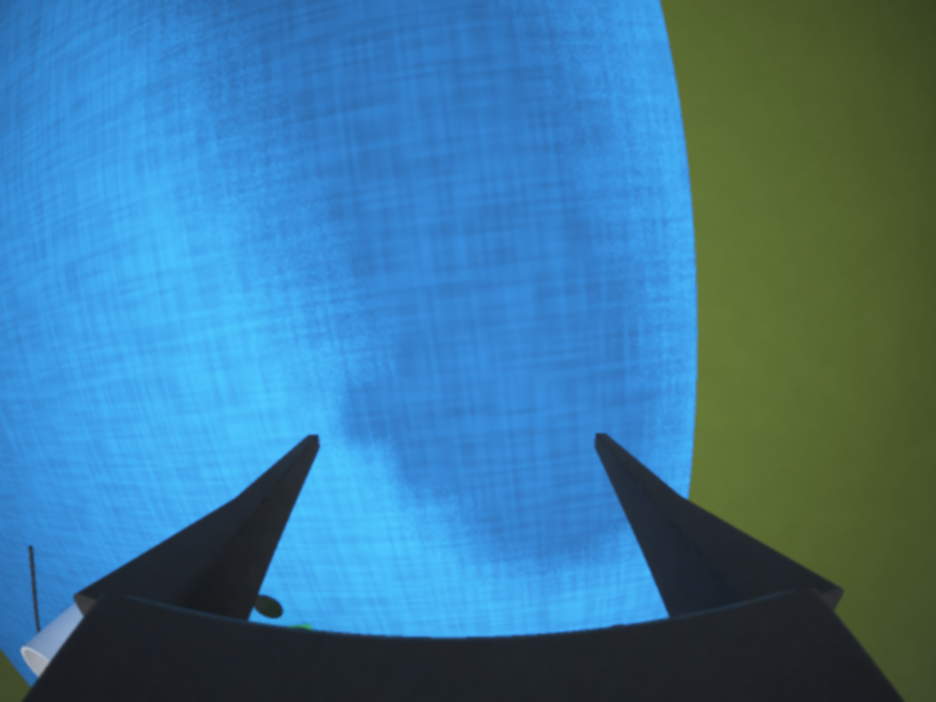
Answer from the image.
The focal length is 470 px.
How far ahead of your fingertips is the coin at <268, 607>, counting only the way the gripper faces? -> 10.1 centimetres
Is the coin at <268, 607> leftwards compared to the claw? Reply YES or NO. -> YES
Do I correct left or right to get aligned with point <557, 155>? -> right
